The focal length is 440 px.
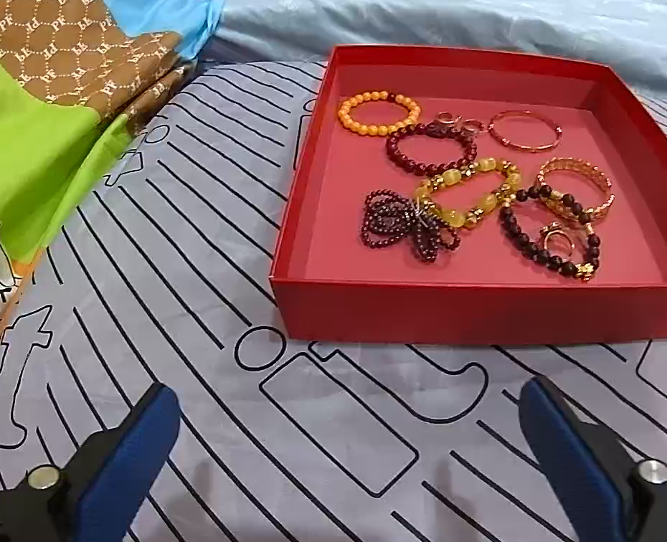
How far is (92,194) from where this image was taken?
1.001 ft

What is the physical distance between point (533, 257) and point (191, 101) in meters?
0.323

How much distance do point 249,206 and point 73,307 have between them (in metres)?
0.130

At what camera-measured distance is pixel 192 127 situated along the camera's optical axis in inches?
13.76

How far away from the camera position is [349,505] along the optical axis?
0.536 feet

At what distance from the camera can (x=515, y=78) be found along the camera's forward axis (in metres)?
0.319

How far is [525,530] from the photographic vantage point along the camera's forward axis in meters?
0.147

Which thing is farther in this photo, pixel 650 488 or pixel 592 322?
pixel 592 322

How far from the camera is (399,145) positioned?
30.5cm

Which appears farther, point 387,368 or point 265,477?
point 387,368

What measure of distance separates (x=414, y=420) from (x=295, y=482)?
58mm

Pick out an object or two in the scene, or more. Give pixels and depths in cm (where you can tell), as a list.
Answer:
- thin gold bangle [523,129]
- tangled dark strand [406,224]
- shallow red box [502,310]: 17.3 cm

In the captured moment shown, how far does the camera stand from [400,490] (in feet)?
0.543

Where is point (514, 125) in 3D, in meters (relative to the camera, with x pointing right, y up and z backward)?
(0.143, 0.114, -0.314)

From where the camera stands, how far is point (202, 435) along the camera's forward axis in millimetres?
185

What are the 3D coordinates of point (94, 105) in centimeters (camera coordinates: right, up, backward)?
(-21.1, 14.2, -32.6)

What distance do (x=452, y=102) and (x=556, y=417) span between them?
0.309 metres

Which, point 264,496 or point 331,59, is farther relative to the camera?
point 331,59
